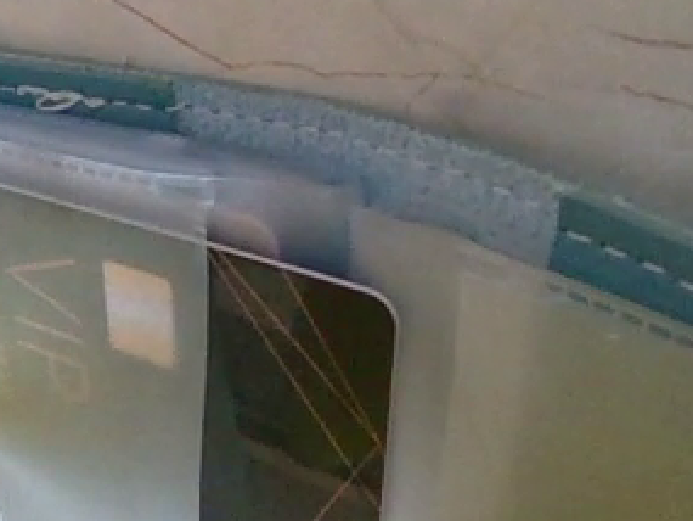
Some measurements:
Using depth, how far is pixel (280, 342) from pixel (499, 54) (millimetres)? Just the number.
33
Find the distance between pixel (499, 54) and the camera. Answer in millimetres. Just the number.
81
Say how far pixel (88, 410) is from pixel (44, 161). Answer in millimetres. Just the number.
30
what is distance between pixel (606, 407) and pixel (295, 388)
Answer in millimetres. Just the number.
29
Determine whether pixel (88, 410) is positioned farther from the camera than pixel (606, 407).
Yep
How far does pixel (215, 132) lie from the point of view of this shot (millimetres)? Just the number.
92
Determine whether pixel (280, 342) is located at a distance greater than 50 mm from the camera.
Yep
